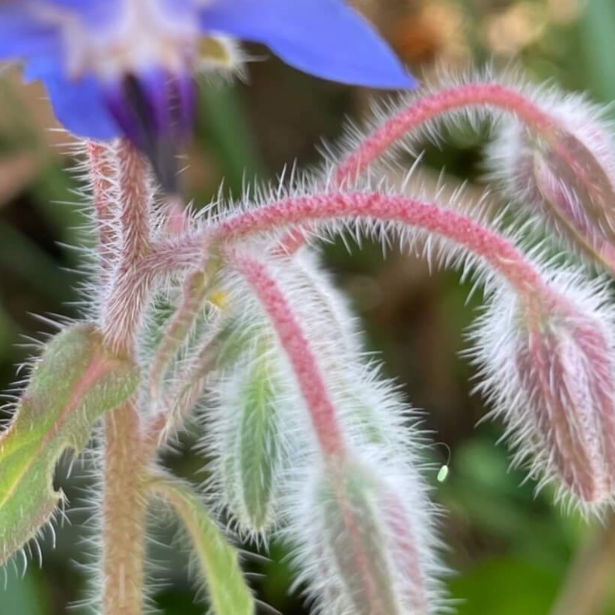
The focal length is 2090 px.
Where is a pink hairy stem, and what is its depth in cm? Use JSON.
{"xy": [384, 216], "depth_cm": 9.3}
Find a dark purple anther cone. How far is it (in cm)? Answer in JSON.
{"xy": [155, 119], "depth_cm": 8.3}
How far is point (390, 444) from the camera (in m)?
0.096
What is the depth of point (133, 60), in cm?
8.2
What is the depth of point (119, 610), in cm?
10.1
